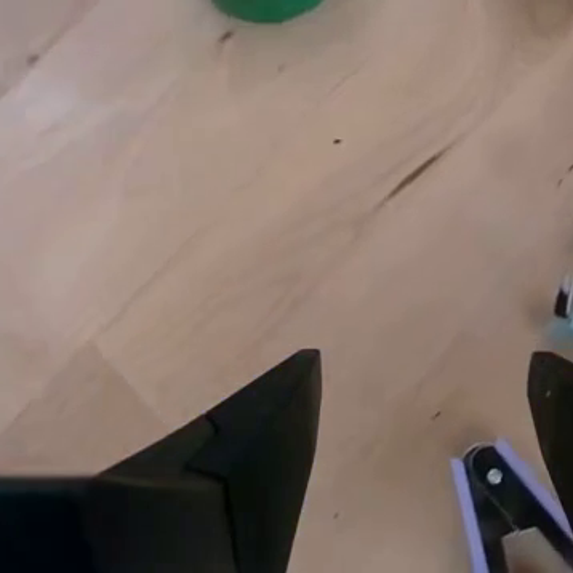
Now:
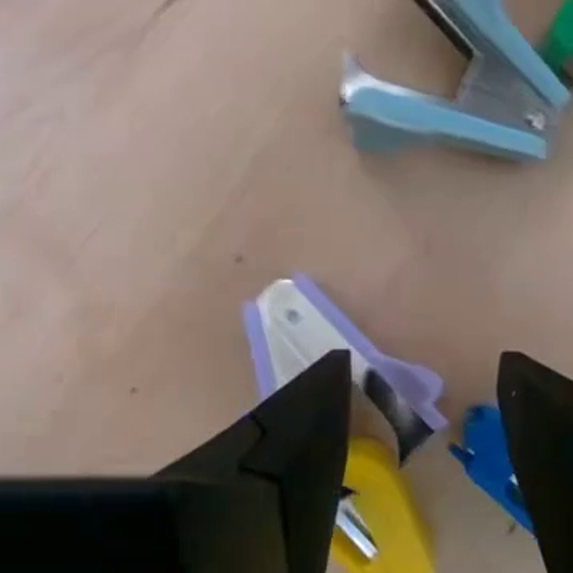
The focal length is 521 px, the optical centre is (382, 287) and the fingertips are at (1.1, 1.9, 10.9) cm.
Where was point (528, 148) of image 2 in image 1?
out of view
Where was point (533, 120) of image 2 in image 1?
out of view
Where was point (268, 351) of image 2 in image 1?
[472, 505]
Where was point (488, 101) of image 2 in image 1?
out of view
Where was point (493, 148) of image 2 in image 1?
out of view
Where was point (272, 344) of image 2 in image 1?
[477, 500]
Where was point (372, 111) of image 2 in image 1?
out of view
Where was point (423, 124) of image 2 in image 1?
out of view
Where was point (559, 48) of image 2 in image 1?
out of view
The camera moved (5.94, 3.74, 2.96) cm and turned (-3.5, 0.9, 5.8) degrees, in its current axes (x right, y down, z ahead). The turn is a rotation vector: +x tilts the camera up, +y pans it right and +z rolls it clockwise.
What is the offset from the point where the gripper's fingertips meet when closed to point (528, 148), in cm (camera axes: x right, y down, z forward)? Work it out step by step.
In image 1: out of view, so can't triangulate
Estimated depth ≈ 12.8 cm
Right of the camera = (x - centre x) * depth / focal length = (528 - 382) * 12.8 / 521 = 3.6 cm
Down from the camera = (y - centre y) * depth / focal length = (148 - 287) * 12.8 / 521 = -3.4 cm
Offset = (right, down, depth) - fingertips = (3.6, -3.4, 12.8) - (1.1, 1.9, 10.9) = (2.5, -5.3, 1.9) cm
Is that point where the fingertips would close? no
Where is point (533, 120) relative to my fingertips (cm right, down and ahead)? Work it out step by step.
In image 1: out of view, so can't triangulate
Estimated depth ≈ 13.0 cm
Right of the camera = (x - centre x) * depth / focal length = (533 - 382) * 13.0 / 521 = 3.8 cm
Down from the camera = (y - centre y) * depth / focal length = (120 - 287) * 13.0 / 521 = -4.2 cm
Offset = (right, down, depth) - fingertips = (3.8, -4.2, 13.0) - (1.1, 1.9, 10.9) = (2.7, -6.1, 2.1) cm
Is that point where the fingertips would close? no
